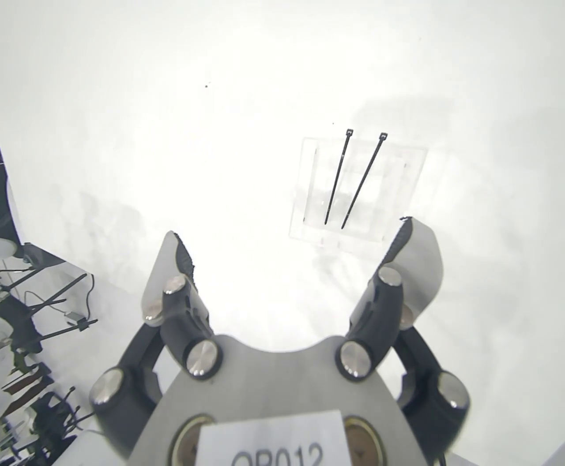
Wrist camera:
Along the viewing direction, how far away is point (299, 194)? ~22.2 cm.
Would you say point (490, 314) lies more than 10 cm from where the camera is? (yes/no) Yes.
What's the additional depth of point (112, 331) compared with point (105, 37)? ~150.0 cm.
How far away does point (480, 272) sit from the point where this was shot? ~17.7 cm.
Straight-line distance, point (458, 15) to point (370, 95)? ~7.4 cm.
Next, the distance between point (105, 37) and point (480, 272). ~50.8 cm.
